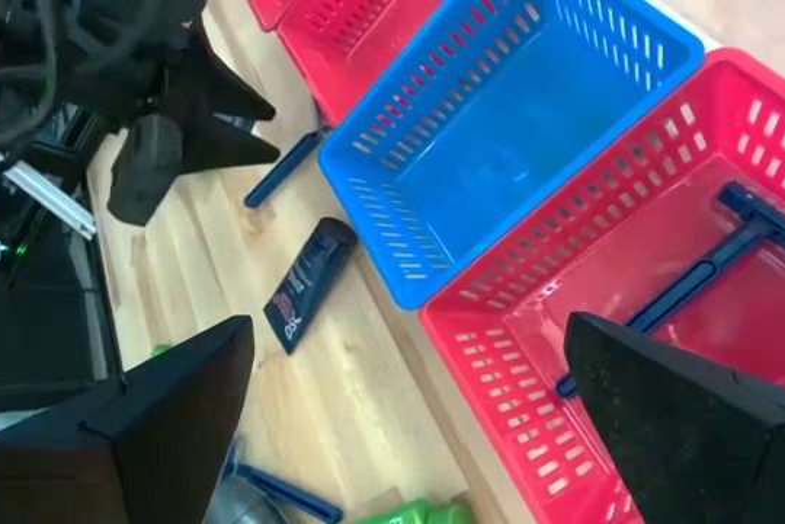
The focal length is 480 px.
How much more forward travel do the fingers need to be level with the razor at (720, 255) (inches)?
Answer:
The razor at (720, 255): 3.1 in.
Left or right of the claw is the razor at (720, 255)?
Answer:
The answer is right.
